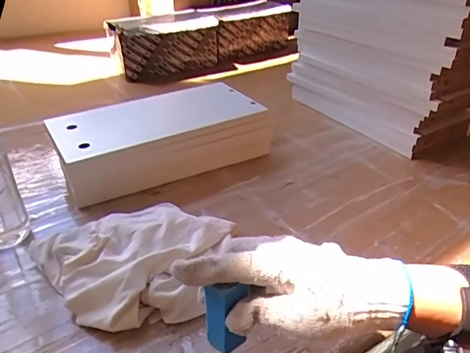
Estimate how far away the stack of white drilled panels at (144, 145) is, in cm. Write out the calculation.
Opposite edges: (61, 167), (267, 109)
Actual size ≈ 32.7 cm
Apparent size = √((267 − 61)² + (167 − 109)²) = 214 px
Focal length ≈ 410 px
Depth = focal length × actual size / apparent size = 410 × 32.7 / 214 = 62.6 cm
